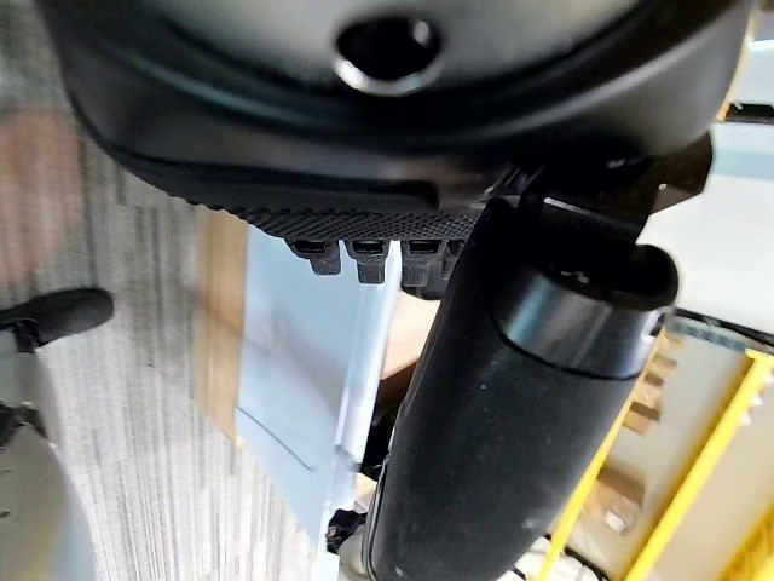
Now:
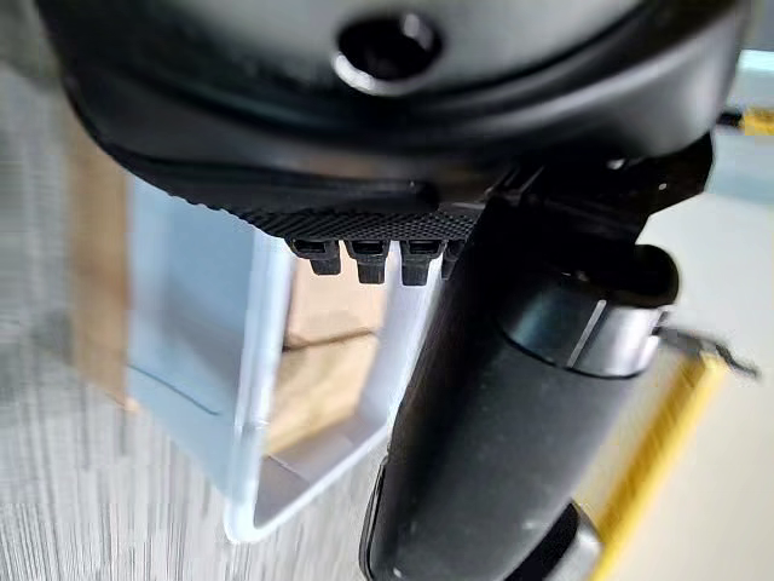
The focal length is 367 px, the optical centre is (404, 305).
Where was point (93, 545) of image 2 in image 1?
[205, 554]
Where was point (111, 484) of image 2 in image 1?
[222, 501]
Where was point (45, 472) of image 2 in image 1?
[169, 489]
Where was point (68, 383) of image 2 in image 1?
[189, 414]
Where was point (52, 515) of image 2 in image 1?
[173, 526]
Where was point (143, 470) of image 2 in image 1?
[248, 488]
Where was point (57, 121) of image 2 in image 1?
hidden
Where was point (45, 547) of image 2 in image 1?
[165, 555]
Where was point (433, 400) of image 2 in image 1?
on the gripper
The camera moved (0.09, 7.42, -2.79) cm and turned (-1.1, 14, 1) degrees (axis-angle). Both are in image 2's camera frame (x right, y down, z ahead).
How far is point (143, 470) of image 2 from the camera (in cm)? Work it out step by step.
Match in image 1: (248, 488)
Lens distortion: small
With the camera's turn undone = (248, 488) rotated by (1.1, -14, -1) degrees = (134, 510)
Shift in y = 510 - 470 = 40 px
Pixels from centre = 510 - 305 = 205 px
Depth = (focal length * move down - pixels from centre * move ahead) / shift = (367 * 7.42 - 205 * (-2.79)) / 40 = (2723.14 - (-571.95)) / 40 = 3295.09 / 40 = 82.4 cm
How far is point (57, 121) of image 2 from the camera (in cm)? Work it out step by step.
Match in image 1: hidden, so can't triangulate
Estimated depth ~ 51.4 cm
